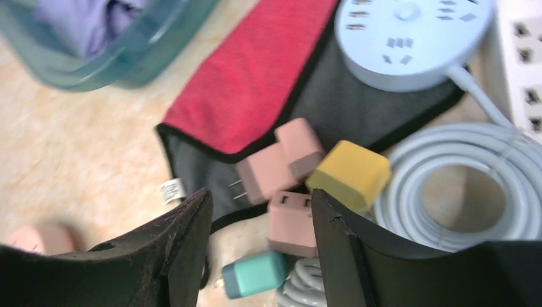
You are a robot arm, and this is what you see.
Operator: To bring the plug at [290, 236] toward the socket strip at [511, 57], should the gripper drag it leftward in the image?
Robot: no
Operator: Suppose the image is rotated so its left edge becomes the top edge. Would the socket strip at [511, 57] be below or above the plug at [290, 236]?
Robot: below
